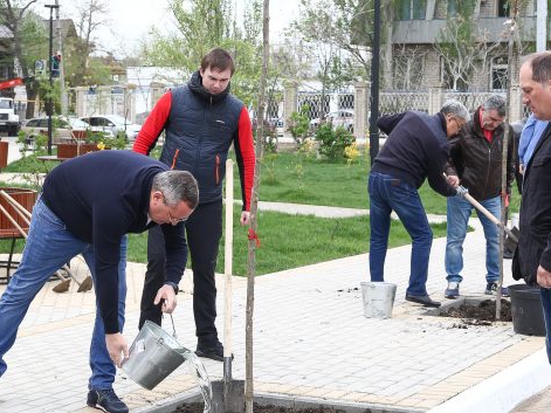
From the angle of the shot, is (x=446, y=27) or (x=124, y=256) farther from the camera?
(x=446, y=27)

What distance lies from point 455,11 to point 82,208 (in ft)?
175

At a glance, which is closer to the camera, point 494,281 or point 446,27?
point 494,281

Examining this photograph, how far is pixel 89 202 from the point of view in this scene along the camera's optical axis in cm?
540

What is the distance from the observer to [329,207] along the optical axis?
19654mm

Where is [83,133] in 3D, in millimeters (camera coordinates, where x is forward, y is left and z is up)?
(23436, 4132, 1562)

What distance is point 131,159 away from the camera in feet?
17.0

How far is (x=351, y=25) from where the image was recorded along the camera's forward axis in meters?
53.5

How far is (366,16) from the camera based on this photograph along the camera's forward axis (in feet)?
175

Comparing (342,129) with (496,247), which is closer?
(496,247)

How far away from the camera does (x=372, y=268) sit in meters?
9.69

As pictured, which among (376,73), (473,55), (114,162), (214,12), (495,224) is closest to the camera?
(114,162)

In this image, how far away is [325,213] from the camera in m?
18.6

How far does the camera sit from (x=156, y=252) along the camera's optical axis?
693cm

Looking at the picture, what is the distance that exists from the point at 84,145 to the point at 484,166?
1247 centimetres

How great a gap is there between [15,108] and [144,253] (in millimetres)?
60263

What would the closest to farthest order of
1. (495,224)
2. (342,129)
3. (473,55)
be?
1. (495,224)
2. (342,129)
3. (473,55)

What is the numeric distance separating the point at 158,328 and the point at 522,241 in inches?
69.7

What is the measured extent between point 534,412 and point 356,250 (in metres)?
7.41

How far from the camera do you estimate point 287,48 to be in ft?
166

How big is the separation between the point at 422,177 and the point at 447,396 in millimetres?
3499

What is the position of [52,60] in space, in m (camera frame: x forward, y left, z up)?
(37.53, 7.69, 5.03)

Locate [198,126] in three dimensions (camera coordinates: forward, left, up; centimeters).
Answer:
(715, 51, 52)
